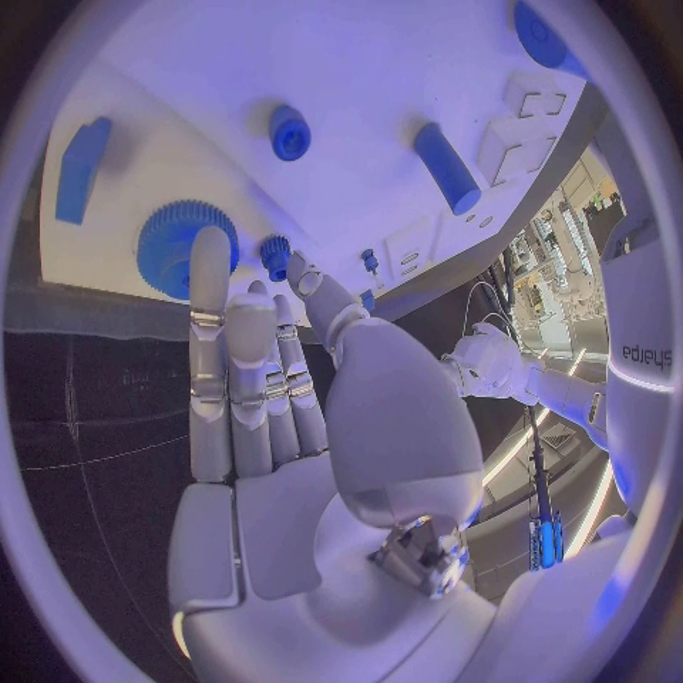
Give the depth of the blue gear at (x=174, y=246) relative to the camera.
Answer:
7.0 cm.
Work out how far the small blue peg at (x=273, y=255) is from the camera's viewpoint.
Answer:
11.9 cm.
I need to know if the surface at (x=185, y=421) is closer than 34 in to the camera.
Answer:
Yes.
